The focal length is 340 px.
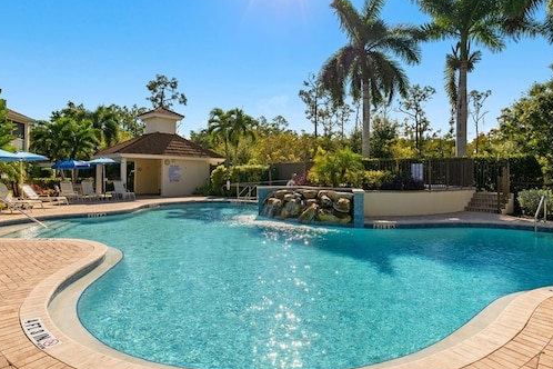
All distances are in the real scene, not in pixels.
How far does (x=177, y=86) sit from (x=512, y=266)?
52272 millimetres

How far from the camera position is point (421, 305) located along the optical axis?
5.75 meters

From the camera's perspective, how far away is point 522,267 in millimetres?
8012

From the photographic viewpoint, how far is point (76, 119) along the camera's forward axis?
3803 centimetres

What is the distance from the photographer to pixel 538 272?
296 inches

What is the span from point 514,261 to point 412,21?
62.4ft

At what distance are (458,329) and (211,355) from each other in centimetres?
322

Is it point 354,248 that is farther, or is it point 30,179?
point 30,179

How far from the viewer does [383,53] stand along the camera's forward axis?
22.6 meters

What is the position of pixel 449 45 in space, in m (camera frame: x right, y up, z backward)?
(10.75, 8.69, -20.98)

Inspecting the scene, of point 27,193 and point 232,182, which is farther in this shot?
point 232,182

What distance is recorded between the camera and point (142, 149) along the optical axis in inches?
938

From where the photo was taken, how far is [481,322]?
439 cm

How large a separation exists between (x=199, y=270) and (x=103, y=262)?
6.85 feet

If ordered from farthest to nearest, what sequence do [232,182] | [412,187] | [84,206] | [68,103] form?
1. [68,103]
2. [232,182]
3. [84,206]
4. [412,187]

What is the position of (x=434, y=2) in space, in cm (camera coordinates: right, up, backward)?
(933, 1072, -1979)

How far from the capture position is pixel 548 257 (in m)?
8.87

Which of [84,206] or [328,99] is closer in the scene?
[84,206]

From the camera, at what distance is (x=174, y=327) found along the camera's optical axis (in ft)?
16.1

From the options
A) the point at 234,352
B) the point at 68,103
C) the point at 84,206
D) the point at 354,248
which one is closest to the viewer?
the point at 234,352

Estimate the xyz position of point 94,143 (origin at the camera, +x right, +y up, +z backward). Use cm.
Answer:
(-1819, 409, -3403)

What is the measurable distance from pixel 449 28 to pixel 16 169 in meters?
26.6

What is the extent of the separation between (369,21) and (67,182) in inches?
859
